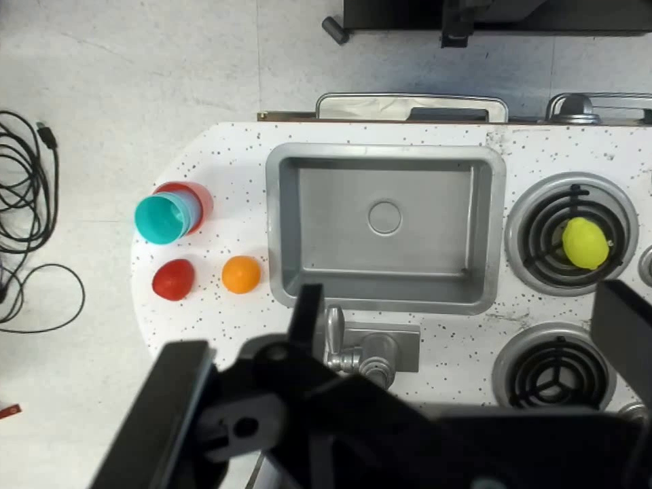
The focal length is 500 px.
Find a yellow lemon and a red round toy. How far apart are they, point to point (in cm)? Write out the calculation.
Yellow lemon: pixel (585, 243), depth ≈ 48.7 cm
Red round toy: pixel (174, 278), depth ≈ 54.2 cm
Offset in the image plane ≈ 42.6 cm
Depth offset = 54.2 − 48.7 = 5.5 cm
Straight-line distance = √(offset in the image plane² + depth offset²) = √(42.6² + 5.5²) = 43.0 cm
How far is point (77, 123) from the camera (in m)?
1.104
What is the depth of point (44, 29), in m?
1.059
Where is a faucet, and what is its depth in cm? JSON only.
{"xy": [376, 350], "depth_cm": 52.1}
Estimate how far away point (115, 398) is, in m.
1.272
